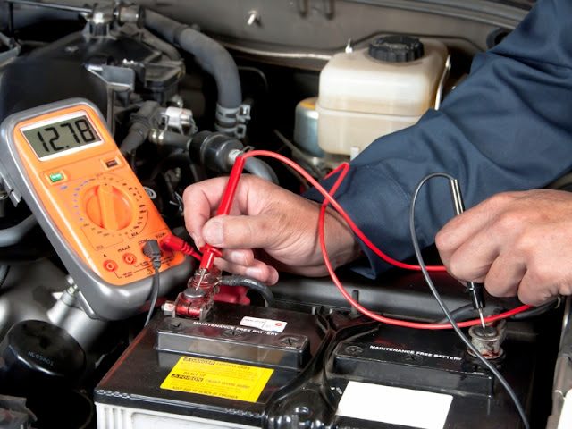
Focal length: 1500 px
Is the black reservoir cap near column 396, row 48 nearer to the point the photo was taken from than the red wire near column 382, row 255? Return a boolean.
False

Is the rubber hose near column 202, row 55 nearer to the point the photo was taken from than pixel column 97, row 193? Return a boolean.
False

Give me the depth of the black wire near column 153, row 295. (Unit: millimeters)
1137 mm

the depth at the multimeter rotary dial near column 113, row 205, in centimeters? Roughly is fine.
117 cm

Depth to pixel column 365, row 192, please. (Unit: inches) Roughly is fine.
50 in

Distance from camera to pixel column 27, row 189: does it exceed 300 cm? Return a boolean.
False

